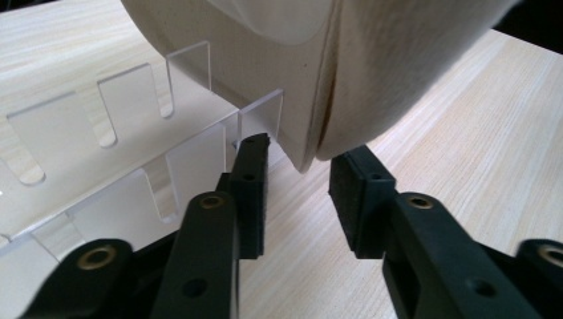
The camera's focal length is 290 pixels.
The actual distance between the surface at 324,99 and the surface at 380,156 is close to 5.6 in.
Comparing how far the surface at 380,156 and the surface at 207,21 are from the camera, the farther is the surface at 380,156.
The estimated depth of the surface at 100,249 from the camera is 2.4 in.
